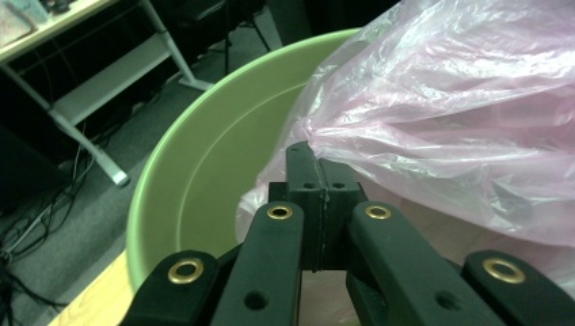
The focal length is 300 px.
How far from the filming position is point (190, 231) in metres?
0.18

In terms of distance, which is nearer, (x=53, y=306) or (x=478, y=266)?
(x=478, y=266)

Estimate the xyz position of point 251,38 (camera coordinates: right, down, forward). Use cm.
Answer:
(-26.9, -93.4, 220.5)

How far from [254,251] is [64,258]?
165.9cm

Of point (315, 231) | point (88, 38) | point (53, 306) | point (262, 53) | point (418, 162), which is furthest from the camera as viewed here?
point (262, 53)

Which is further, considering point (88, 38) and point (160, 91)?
point (160, 91)

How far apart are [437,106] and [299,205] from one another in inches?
3.01

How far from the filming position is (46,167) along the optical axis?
1.36 metres

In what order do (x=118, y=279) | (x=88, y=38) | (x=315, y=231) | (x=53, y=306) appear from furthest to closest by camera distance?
1. (x=88, y=38)
2. (x=53, y=306)
3. (x=118, y=279)
4. (x=315, y=231)

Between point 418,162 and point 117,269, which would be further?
point 117,269

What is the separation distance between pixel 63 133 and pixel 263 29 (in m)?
1.49

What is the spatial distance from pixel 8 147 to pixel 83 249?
0.53 meters

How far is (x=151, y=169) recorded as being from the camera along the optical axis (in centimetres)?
16.9

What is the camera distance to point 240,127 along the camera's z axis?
0.751 feet

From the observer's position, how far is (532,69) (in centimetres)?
11.5

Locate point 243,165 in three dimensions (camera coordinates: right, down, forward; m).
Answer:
(-0.035, 0.001, 0.238)

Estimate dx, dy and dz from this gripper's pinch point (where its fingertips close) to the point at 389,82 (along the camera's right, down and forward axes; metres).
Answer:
(0.039, -0.040, 0.028)

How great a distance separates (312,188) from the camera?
0.09 m

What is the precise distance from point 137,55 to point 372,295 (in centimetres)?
204.2

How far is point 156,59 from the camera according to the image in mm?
1821

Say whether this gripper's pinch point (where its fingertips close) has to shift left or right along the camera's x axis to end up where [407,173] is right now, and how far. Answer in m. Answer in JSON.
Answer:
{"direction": "right", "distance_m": 0.034}

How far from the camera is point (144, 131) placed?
6.008 feet

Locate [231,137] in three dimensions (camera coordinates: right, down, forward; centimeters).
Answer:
(-4.3, -1.9, 22.5)

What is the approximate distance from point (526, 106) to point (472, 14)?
0.07 m

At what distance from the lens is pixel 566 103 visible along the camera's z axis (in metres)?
0.10

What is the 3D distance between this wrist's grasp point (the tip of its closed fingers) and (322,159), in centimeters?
0.5

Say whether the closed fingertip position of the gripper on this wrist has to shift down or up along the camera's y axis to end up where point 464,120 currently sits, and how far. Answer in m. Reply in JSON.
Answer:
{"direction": "up", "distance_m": 0.019}
